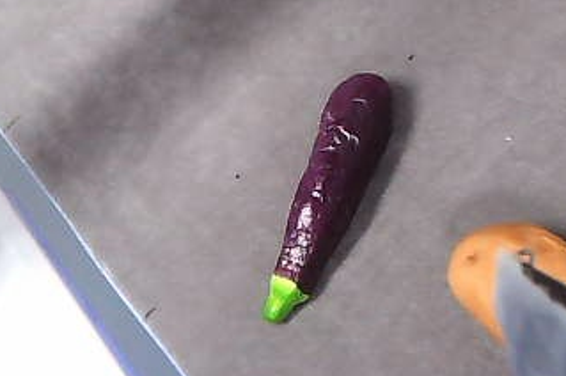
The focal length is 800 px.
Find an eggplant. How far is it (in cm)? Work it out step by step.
Pixel: (353, 130)
Edges: (296, 303), (372, 72)
Apparent size = sqrt((372 - 296)^2 + (303 - 72)^2) = 243 px
True size ≈ 15.4 cm
Distance from the camera = focal length * true size / apparent size = 800 * 15.4 / 243 = 50.7 cm
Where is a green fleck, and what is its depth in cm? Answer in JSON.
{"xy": [286, 295], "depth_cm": 48.2}
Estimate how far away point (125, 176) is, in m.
0.592
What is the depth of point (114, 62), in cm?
64.5
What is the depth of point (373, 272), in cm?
48.7
